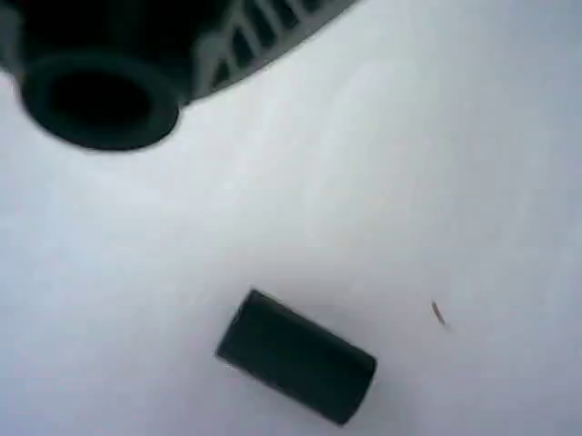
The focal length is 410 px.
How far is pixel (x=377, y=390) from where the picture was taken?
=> 9.5 inches.
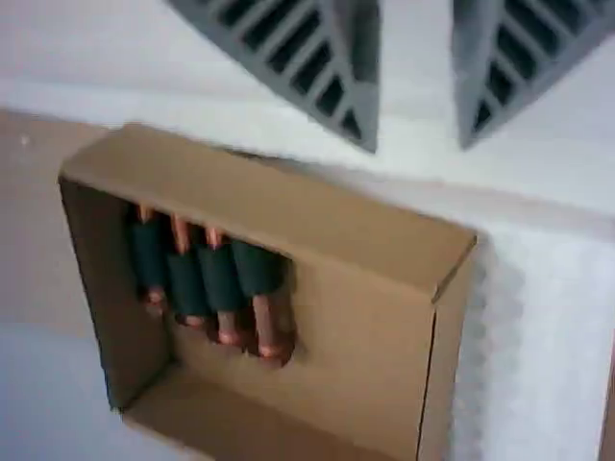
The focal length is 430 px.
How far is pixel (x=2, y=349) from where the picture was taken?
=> 9.1 inches.
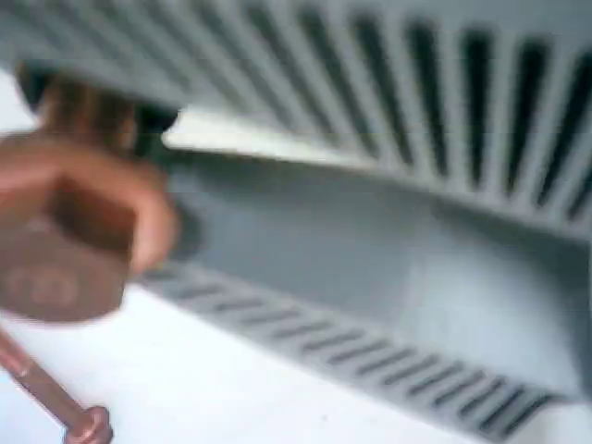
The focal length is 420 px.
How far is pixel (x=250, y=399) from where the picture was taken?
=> 9.1 inches.
